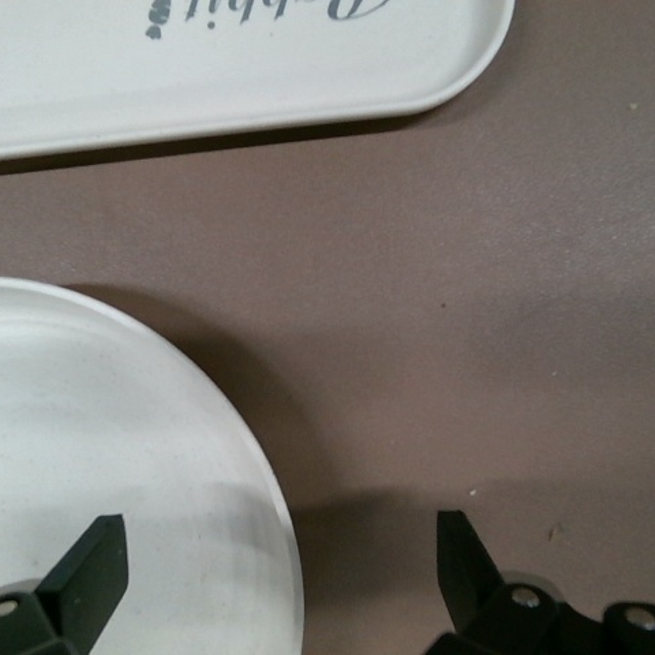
- approach-axis distance from the fingertips to the plate near 36,412: 2.4cm.
- offset from gripper axis to the plate near 36,412: Left by 8.7cm, up by 2.8cm.
